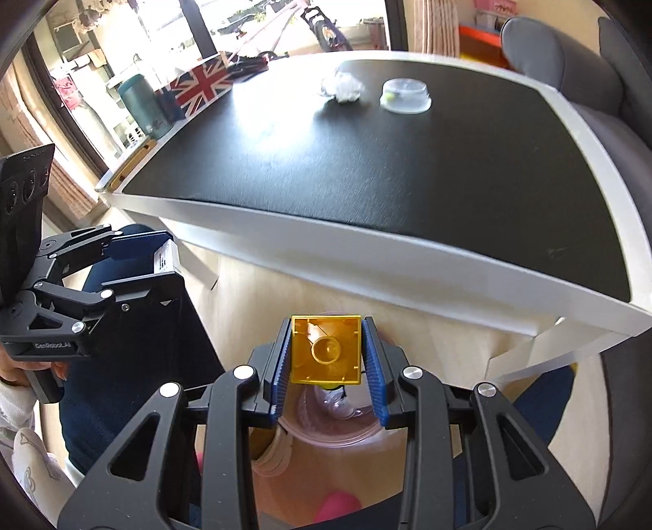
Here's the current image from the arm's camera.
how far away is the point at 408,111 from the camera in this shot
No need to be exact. Roughly 22 centimetres.
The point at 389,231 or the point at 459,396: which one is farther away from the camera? The point at 389,231 sits farther back.
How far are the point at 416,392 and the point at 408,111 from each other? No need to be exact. Just about 26 centimetres.
